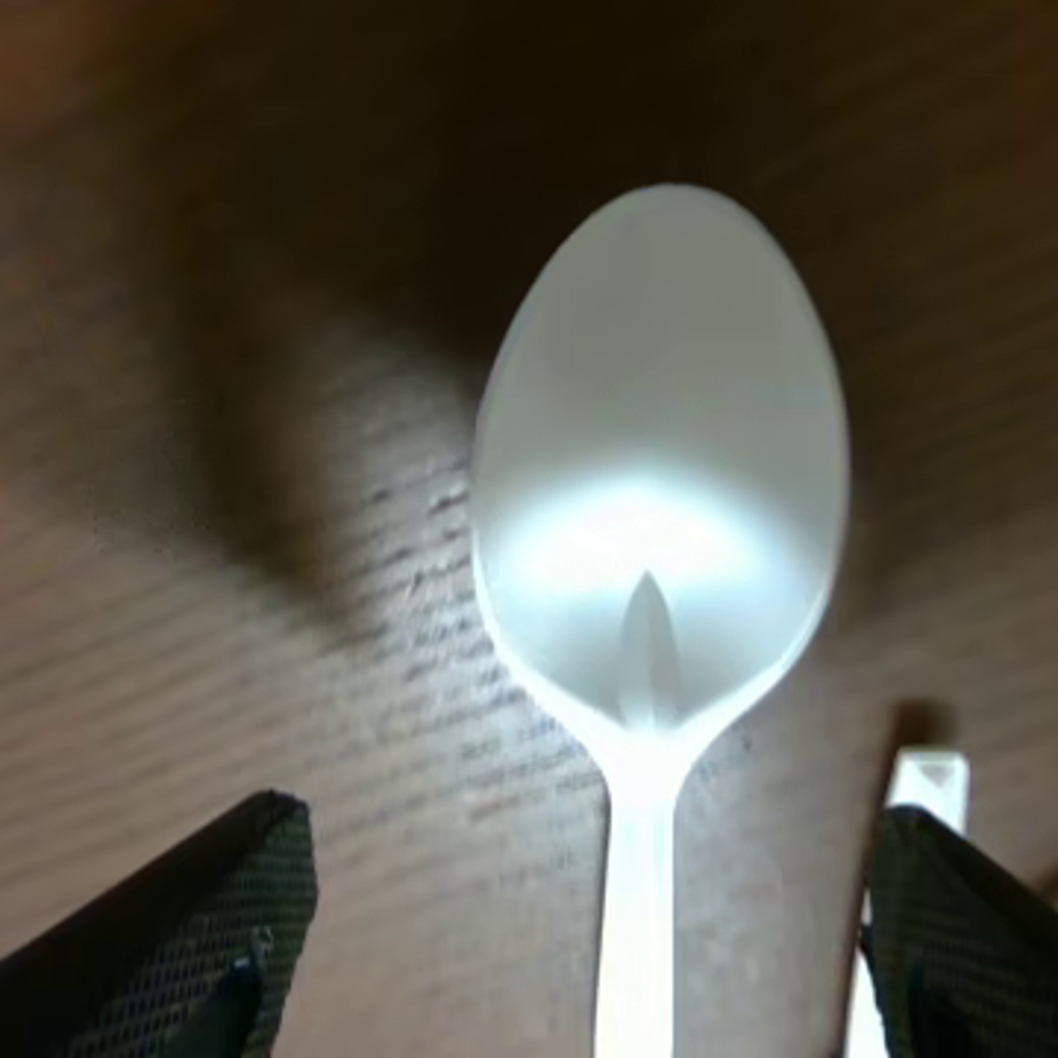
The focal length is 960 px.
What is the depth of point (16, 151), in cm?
8.8
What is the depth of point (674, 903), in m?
0.133
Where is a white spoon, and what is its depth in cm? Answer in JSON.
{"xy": [662, 424], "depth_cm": 9.4}
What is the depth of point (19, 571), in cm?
10.8
